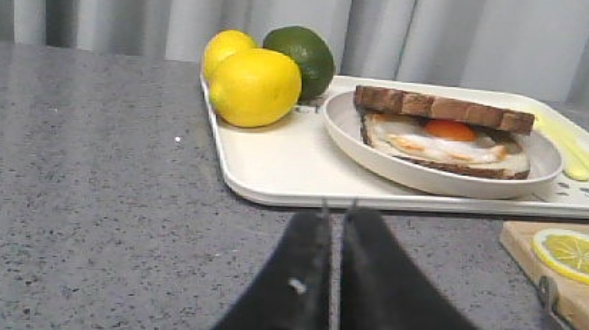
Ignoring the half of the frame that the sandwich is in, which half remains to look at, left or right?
left
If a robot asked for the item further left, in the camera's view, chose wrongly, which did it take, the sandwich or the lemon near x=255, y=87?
the sandwich
